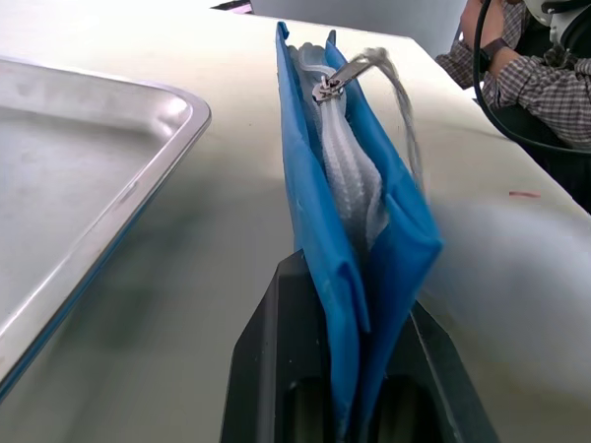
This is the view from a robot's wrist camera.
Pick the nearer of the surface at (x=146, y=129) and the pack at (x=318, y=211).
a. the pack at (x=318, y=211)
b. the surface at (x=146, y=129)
a

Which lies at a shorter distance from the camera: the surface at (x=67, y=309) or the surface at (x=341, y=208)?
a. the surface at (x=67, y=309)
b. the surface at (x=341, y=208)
b

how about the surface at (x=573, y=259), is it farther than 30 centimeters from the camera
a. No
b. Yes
a

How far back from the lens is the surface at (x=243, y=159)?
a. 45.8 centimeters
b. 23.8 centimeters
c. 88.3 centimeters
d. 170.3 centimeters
b

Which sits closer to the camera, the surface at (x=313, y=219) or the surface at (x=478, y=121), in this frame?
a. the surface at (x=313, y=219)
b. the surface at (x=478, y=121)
a

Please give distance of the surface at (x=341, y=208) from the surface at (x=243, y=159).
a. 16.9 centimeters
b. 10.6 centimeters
a

